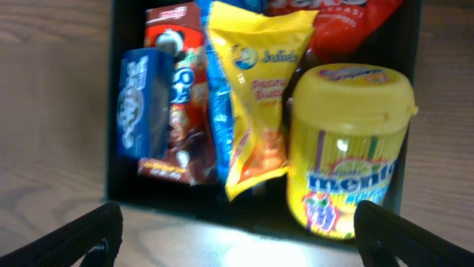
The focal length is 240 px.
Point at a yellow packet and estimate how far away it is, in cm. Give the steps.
Position in the image: (259, 41)
Edges: (246, 188), (263, 16)
Span in the image = sqrt((263 - 246)^2 + (188 - 16)^2) = 173 px
Actual span ≈ 11.4 cm
Distance from the camera = focal length * actual span / span in the image = 240 * 11.4 / 173 = 15.8 cm
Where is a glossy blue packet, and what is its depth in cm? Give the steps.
Position in the image: (147, 69)
Edges: (139, 158), (148, 48)
Span in the image = sqrt((148 - 139)^2 + (158 - 48)^2) = 110 px
Actual span ≈ 7.6 cm
Distance from the camera = focal length * actual span / span in the image = 240 * 7.6 / 110 = 16.6 cm
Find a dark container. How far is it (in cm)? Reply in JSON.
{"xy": [257, 214], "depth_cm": 16.6}
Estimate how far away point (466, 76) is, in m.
0.180
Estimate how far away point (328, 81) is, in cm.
12.0
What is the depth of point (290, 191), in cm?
15.3
